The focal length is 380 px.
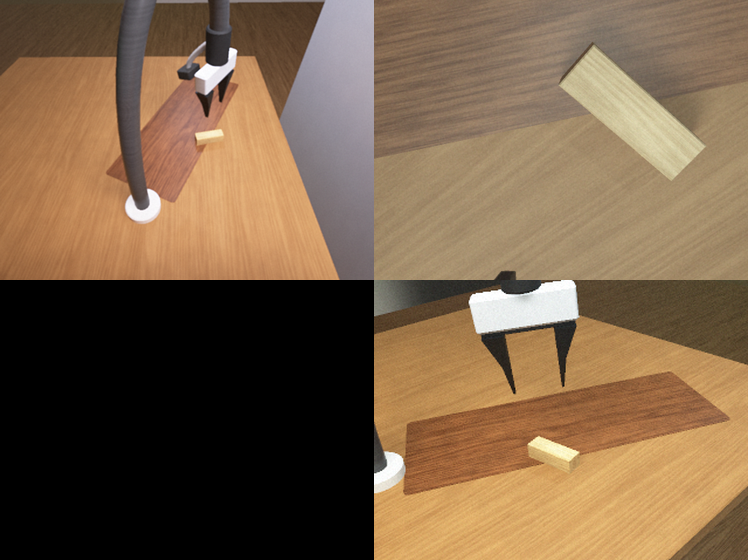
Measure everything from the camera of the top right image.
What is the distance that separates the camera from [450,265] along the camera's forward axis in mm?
285

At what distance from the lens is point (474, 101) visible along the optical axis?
245 millimetres

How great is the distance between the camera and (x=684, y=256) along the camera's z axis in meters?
0.27

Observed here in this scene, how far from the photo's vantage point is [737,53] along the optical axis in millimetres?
226

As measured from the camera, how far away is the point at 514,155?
10.10 inches

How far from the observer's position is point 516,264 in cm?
28.3

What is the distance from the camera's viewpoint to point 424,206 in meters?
0.27

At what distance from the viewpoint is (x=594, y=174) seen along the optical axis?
10.14 inches

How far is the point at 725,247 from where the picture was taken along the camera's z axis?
0.27 m
